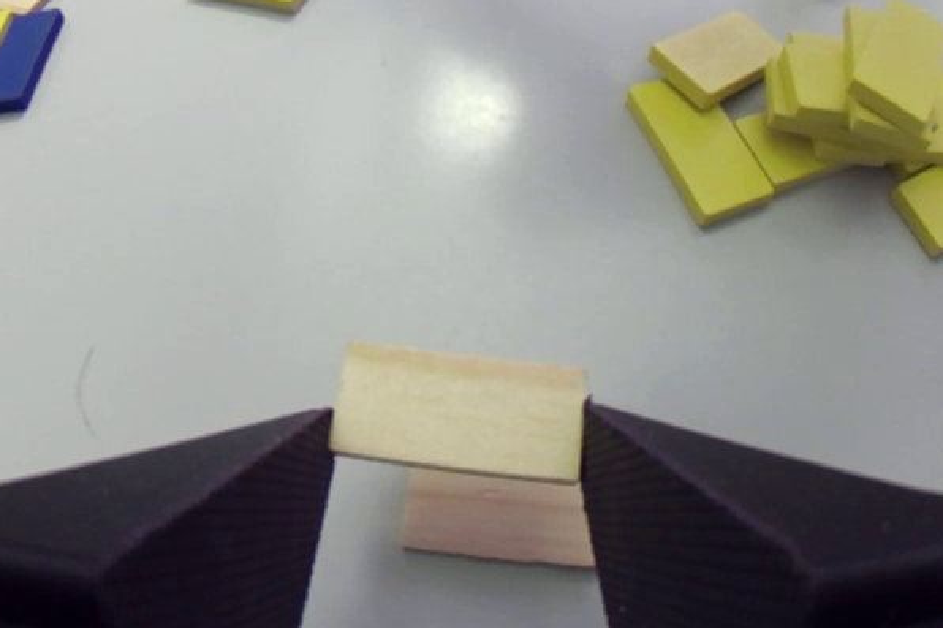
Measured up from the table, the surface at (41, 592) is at 3.7 inches.
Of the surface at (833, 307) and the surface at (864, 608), the surface at (833, 307) is lower.
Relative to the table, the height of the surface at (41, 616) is 3.6 inches.
